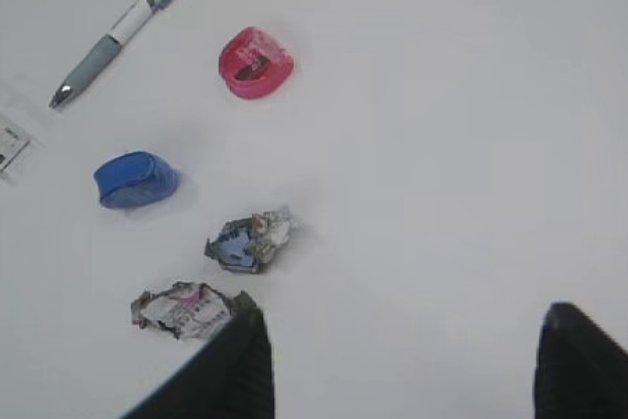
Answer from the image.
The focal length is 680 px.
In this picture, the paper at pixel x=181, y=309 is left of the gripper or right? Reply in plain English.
In this image, the paper at pixel x=181, y=309 sits on the gripper's left.
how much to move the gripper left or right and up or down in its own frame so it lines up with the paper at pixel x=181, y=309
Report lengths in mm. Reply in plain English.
To center the paper at pixel x=181, y=309 on the tool axis, the gripper moves 110mm left and 135mm down.
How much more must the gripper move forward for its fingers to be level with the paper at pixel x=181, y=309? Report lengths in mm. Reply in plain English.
Ignoring sideways offset, the paper at pixel x=181, y=309 is ahead of the fingertips along the approach axis by 201mm.
